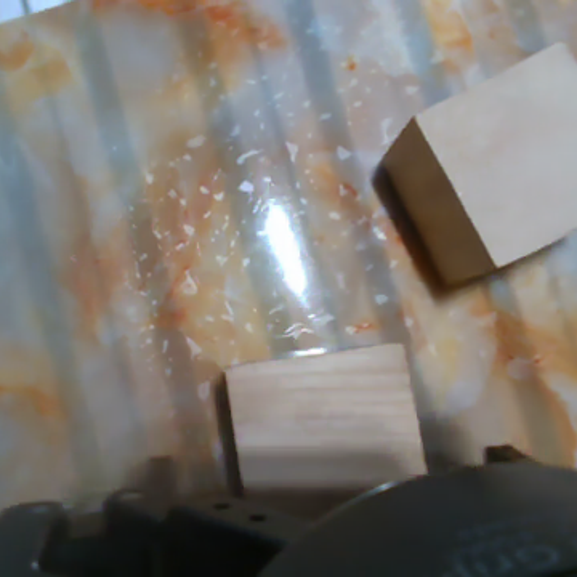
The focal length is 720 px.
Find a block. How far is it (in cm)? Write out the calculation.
Position in the image: (510, 165)
Endpoints: (469, 90), (550, 242)
Size in the image = √((550 - 469)² + (242 - 90)²) = 172 px
Physical size ≈ 5.7 cm
Distance from the camera = focal length · physical size / size in the image = 720 · 5.7 / 172 = 23.9 cm
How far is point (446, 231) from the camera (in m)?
0.268
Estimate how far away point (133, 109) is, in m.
0.311
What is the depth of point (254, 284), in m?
0.303
